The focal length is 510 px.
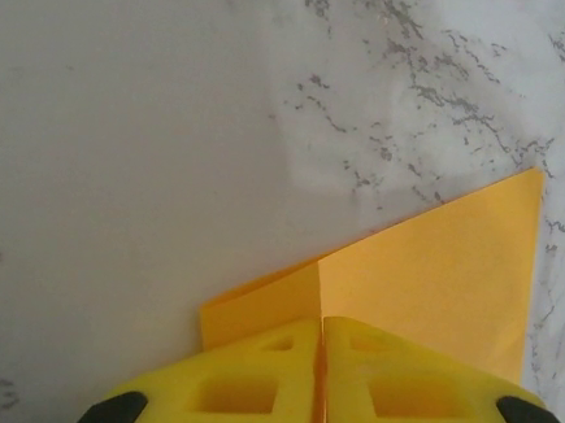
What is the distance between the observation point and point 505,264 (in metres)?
0.126

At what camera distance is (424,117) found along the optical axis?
9.6cm

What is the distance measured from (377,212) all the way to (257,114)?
33 millimetres

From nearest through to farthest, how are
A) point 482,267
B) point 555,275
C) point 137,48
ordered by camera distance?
point 137,48 < point 482,267 < point 555,275

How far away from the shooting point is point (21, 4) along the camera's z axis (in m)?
0.054

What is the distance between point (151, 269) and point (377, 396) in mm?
36

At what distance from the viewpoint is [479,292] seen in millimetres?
122

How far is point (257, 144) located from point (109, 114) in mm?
22

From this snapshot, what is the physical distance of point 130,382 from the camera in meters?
0.070

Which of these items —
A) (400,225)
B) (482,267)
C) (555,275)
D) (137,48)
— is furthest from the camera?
(555,275)

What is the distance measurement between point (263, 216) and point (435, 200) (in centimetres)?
4.3

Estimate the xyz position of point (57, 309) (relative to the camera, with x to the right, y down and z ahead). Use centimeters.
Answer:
(-2.8, 1.2, 6.6)

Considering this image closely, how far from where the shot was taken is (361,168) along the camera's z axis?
0.294ft

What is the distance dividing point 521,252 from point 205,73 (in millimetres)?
100

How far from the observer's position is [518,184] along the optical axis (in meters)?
0.121

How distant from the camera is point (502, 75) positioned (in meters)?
0.107

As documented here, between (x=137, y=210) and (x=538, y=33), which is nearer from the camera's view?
(x=137, y=210)

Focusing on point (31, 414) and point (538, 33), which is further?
point (538, 33)

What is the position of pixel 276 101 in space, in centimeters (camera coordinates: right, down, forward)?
(-0.1, -1.6, 7.6)

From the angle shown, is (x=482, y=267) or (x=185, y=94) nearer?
(x=185, y=94)

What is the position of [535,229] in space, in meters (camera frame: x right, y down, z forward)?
(0.067, 0.005, 0.131)

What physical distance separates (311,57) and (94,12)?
32 millimetres

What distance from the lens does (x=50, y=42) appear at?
2.24 inches
